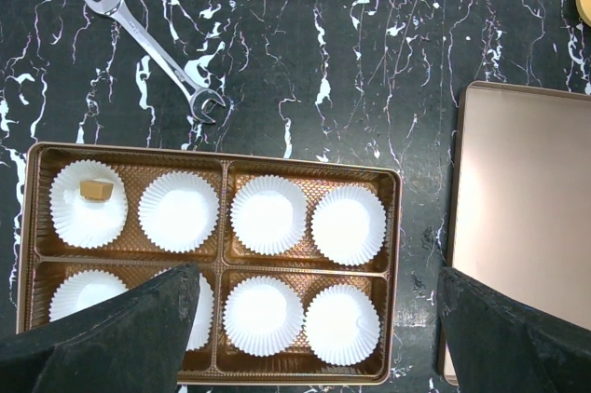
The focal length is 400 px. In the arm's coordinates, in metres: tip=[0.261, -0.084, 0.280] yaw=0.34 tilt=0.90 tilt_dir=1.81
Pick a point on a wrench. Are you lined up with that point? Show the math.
Wrench: pixel (197, 97)
Going straight down, the gripper lands at: (286, 250)
Offset right in the picture ≈ -0.087 m
Offset up in the picture ≈ 0.150 m
Picture right, in the arm's axes = (cos(yaw), sin(yaw)) = (cos(0.34), sin(0.34)) = (0.943, 0.333)
Picture up, in the arm's axes = (-sin(yaw), cos(yaw)) = (-0.333, 0.943)
Move = offset right · picture right + offset up · picture up = -0.087 · (0.943, 0.333) + 0.150 · (-0.333, 0.943) = (-0.132, 0.112) m
New position = tip + move = (0.261, -0.084) + (-0.132, 0.112) = (0.129, 0.028) m
Length of the move = √((-0.132)² + 0.112²) = 0.173 m
Lined up (within 0.02 m)? 0.173 ≥ 0.02, so no
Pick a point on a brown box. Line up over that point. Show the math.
Brown box: pixel (215, 365)
Going straight down, the gripper lands at: (286, 250)
Offset right in the picture ≈ -0.063 m
Offset up in the picture ≈ -0.102 m
Picture right, in the arm's axes = (cos(yaw), sin(yaw)) = (cos(0.34), sin(0.34)) = (0.943, 0.333)
Picture up, in the arm's axes = (-sin(yaw), cos(yaw)) = (-0.333, 0.943)
Move = offset right · picture right + offset up · picture up = -0.063 · (0.943, 0.333) + (-0.102) · (-0.333, 0.943) = (-0.025, -0.117) m
New position = tip + move = (0.261, -0.084) + (-0.025, -0.117) = (0.236, -0.201) m
Length of the move = √((-0.025)² + (-0.117)²) = 0.120 m
Lined up before the move (within 0.02 m)? 0.120 ≥ 0.02, so no
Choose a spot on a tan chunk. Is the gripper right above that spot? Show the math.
Tan chunk: pixel (95, 190)
Going straight down, the gripper lands at: (286, 250)
Offset right in the picture ≈ -0.173 m
Offset up in the picture ≈ 0.054 m
Picture right, in the arm's axes = (cos(yaw), sin(yaw)) = (cos(0.34), sin(0.34)) = (0.943, 0.333)
Picture up, in the arm's axes = (-sin(yaw), cos(yaw)) = (-0.333, 0.943)
Move = offset right · picture right + offset up · picture up = -0.173 · (0.943, 0.333) + 0.054 · (-0.333, 0.943) = (-0.181, -0.007) m
New position = tip + move = (0.261, -0.084) + (-0.181, -0.007) = (0.080, -0.091) m
Length of the move = √((-0.181)² + (-0.007)²) = 0.181 m
Lined up (within 0.02 m)? 0.181 ≥ 0.02, so no
